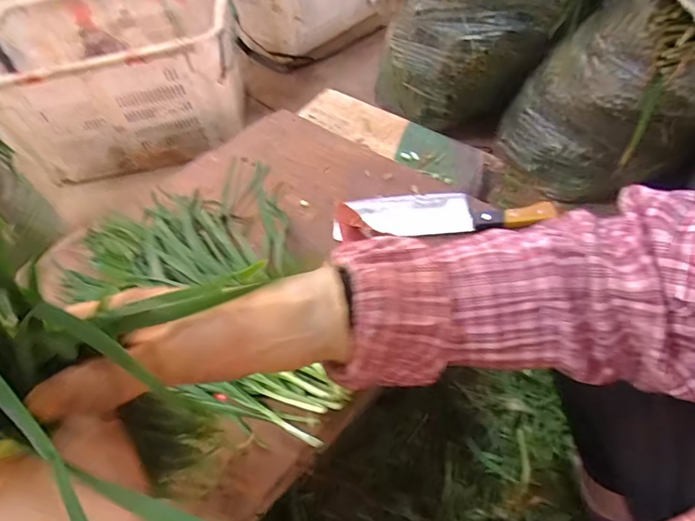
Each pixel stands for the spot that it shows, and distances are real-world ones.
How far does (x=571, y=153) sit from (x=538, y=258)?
80.9cm

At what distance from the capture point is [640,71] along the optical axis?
2.519ft

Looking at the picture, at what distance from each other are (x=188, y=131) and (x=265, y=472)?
1025 mm

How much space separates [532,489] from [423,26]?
3.077 feet

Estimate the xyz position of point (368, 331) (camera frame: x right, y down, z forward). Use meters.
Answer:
(0.012, 0.041, 0.270)

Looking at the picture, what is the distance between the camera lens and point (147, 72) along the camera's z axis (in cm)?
104.5

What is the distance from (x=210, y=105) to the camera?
3.859 feet

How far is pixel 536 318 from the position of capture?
0.931 ft

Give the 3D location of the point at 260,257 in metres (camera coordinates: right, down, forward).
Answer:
(-0.113, -0.003, 0.586)

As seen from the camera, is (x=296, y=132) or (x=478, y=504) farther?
(x=296, y=132)

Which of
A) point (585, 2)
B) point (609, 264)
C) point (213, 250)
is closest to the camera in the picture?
point (609, 264)

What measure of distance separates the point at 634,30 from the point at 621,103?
11.0 centimetres

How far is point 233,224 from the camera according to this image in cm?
63.1

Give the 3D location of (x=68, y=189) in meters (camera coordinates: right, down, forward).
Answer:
(-0.796, -0.200, 1.281)

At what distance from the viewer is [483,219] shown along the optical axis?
577mm

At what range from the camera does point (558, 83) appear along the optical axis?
917 mm

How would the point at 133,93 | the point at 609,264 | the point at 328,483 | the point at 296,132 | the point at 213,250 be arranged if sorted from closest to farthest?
the point at 609,264
the point at 213,250
the point at 328,483
the point at 296,132
the point at 133,93

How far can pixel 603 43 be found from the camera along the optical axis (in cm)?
81.4

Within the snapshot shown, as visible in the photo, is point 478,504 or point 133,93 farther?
point 133,93

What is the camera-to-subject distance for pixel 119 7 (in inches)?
52.07

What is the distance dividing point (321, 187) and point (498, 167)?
260mm

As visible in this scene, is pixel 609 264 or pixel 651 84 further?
pixel 651 84

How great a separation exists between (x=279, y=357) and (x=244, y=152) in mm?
525
